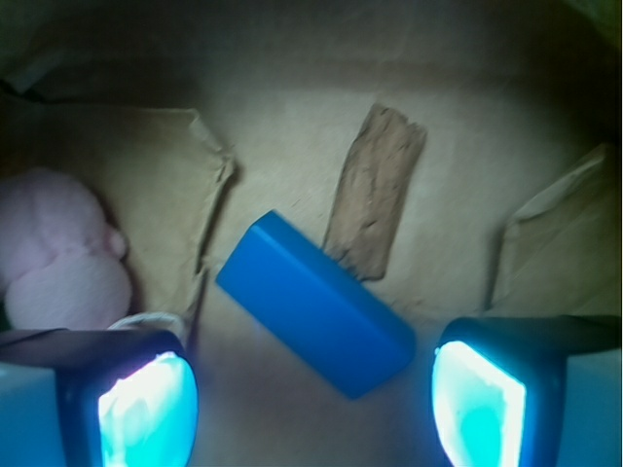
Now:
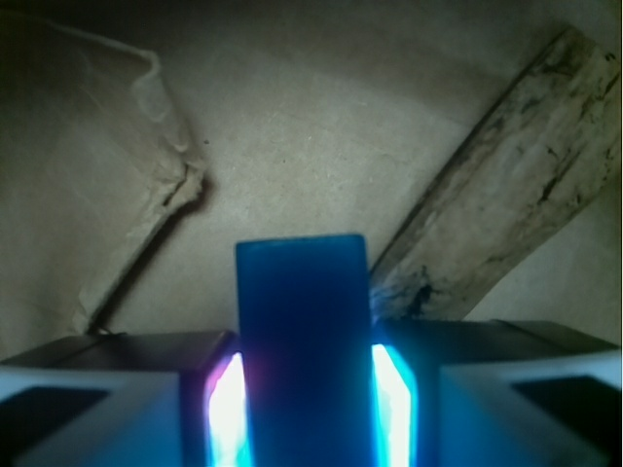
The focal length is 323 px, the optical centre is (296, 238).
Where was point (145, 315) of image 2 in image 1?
[225, 242]
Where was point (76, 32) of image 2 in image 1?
[148, 108]
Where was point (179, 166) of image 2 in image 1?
[221, 159]
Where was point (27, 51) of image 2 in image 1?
[124, 125]
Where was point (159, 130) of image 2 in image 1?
[207, 147]
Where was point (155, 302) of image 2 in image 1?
[228, 234]
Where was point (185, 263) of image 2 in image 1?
[238, 210]
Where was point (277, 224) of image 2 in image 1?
[280, 176]
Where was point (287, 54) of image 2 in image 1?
[261, 87]
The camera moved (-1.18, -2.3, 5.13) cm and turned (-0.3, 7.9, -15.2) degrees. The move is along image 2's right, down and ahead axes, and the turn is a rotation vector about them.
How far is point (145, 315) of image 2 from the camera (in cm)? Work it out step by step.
Match in image 1: (225, 242)
Lens distortion: small
With the camera's turn undone = (225, 242) rotated by (0.3, -7.9, 15.2) degrees = (179, 215)
Shift in y = 215 - 315 = -100 px
Pixels from centre = 215 - 238 = -23 px
Depth = (focal length * move down - pixels from centre * move ahead) / shift = (323 * (-2.3) - (-23) * 5.13) / (-100) = (-742.9 - (-117.99)) / (-100) = -624.91 / (-100) = 6.2 cm
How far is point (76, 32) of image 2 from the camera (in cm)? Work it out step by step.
Match in image 1: (148, 108)
Lens distortion: too large to triangulate
Estimated depth ≈ 6.1 cm
